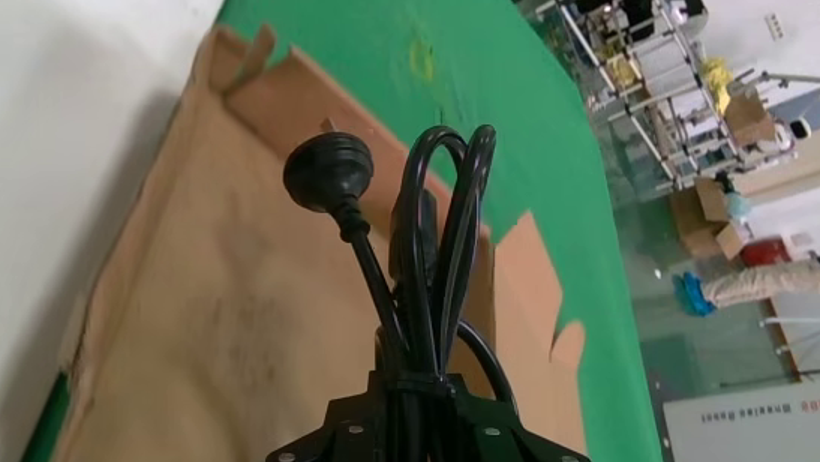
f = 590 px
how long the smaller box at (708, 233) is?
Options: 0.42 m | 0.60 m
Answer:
0.60 m
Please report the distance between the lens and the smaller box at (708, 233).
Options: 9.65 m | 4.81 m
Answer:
4.81 m
